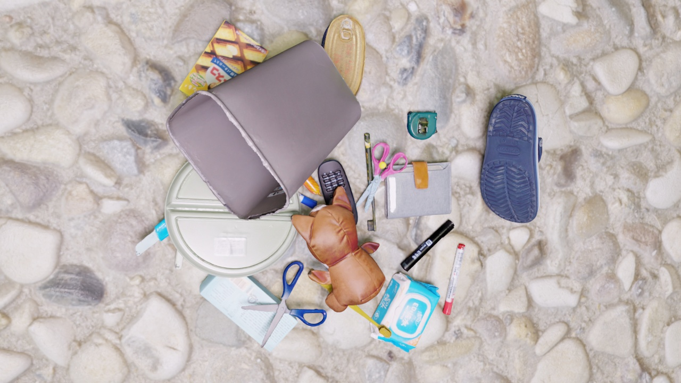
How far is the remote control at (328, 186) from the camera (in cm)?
89.4
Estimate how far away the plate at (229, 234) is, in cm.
82.6
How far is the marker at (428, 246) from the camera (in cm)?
95.2
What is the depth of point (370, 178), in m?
0.91
